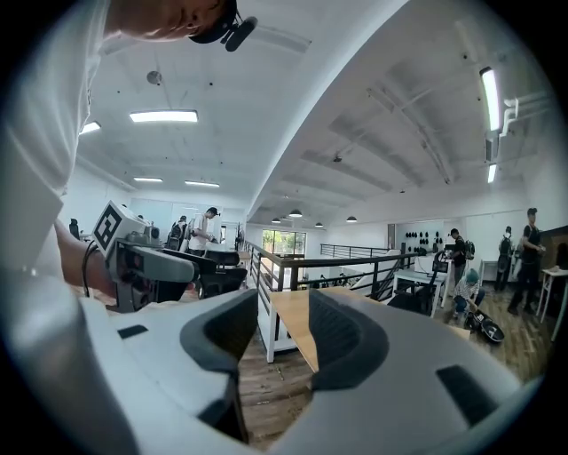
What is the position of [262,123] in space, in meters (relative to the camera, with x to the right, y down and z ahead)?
(-0.445, -2.189, 2.464)

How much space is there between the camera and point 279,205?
6.992m

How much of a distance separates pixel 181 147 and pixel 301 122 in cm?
407.8

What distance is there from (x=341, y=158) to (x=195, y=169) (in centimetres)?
502.7

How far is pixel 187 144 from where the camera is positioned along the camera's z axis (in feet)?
9.837

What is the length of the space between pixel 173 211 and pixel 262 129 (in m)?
4.733

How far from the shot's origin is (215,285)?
1.291 metres

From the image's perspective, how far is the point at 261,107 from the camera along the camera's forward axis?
81.29 inches

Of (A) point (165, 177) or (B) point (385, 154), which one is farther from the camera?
(A) point (165, 177)

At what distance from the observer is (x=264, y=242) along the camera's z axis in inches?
263.71

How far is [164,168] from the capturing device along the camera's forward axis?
4083 mm

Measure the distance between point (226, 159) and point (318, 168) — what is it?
3.035 m

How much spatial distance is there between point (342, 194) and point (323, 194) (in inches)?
34.40

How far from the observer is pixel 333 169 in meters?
4.177

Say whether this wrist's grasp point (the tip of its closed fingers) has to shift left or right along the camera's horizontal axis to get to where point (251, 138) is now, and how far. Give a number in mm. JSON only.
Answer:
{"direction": "left", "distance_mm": 772}

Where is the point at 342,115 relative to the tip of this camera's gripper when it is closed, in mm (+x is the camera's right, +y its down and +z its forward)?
(1156, -2166, 1947)

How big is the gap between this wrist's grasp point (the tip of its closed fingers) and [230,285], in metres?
1.461

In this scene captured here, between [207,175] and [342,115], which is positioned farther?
[207,175]

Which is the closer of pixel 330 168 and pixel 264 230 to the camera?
pixel 330 168

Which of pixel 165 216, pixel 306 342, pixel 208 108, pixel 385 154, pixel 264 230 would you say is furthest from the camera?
pixel 264 230

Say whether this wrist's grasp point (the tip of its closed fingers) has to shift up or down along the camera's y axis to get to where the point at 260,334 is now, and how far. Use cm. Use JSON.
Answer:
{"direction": "down", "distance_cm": 130.5}

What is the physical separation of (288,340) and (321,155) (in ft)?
13.570

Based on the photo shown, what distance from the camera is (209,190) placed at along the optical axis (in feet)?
16.851

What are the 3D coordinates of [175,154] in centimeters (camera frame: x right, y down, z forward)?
(-350.5, -230.1, 336.6)

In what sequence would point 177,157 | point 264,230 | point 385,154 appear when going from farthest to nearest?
point 264,230, point 177,157, point 385,154

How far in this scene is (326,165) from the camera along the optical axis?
13.259ft

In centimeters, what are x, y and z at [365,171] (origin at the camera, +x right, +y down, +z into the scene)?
(281.3, -183.9, 398.8)
